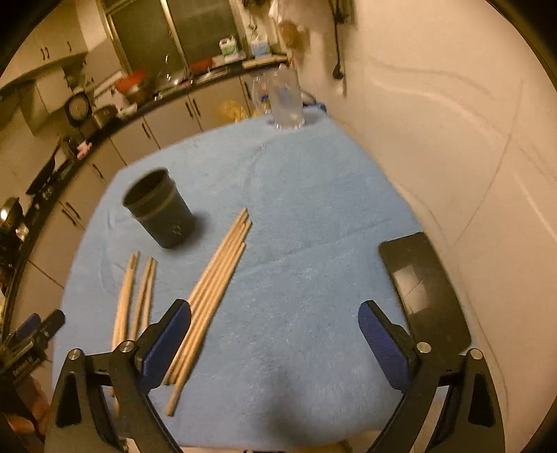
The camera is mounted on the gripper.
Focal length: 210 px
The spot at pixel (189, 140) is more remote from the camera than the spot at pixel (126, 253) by 9 inches.
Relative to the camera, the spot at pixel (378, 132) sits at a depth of 19 inches.
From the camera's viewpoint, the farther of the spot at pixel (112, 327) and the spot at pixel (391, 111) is the spot at pixel (391, 111).
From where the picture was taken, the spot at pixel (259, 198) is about 13 inches away.
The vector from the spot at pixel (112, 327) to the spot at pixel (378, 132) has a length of 29 inches.
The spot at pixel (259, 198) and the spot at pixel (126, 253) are 10 inches apart.
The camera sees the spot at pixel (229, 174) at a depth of 15 inches.
